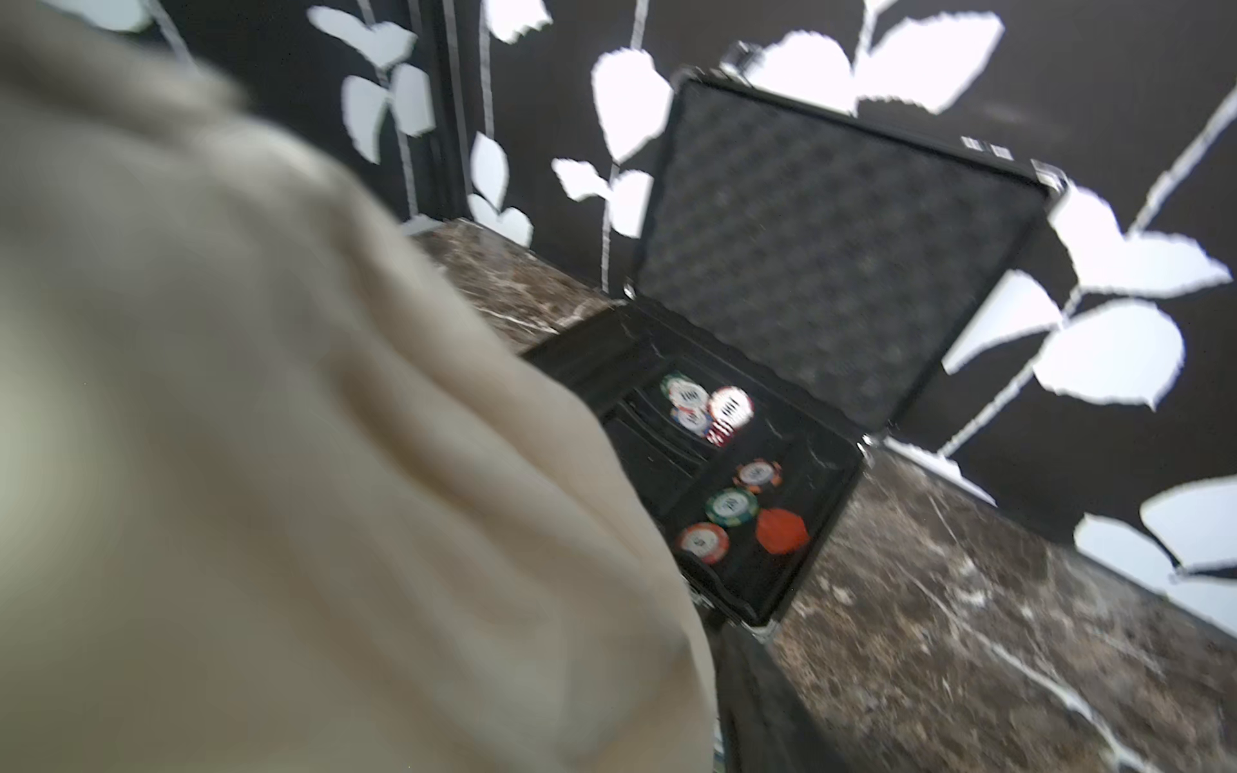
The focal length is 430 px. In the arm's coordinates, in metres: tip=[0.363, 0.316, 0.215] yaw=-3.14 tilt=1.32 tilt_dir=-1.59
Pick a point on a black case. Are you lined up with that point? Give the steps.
Black case: at (831, 239)
Spot straight below the gripper: below the picture
Gap right in the picture ≈ 0.177 m
Gap up in the picture ≈ 0.311 m
Picture right, in the arm's axes = (cos(yaw), sin(yaw)) = (cos(-3.14), sin(-3.14)) = (-1.000, -0.002)
Picture up, in the arm's axes = (-sin(yaw), cos(yaw)) = (0.002, -1.000)
Move = gap right × picture right + gap up × picture up = 0.177 × (-1.000, -0.002) + 0.311 × (0.002, -1.000) = (-0.176, -0.311) m
Goal = tip + move = (0.363, 0.316) + (-0.176, -0.311) = (0.187, 0.005) m
Length of the move = √((-0.176)² + (-0.311)²) = 0.357 m
Lined up (within 0.02 m)? 0.357 ≥ 0.02, so no
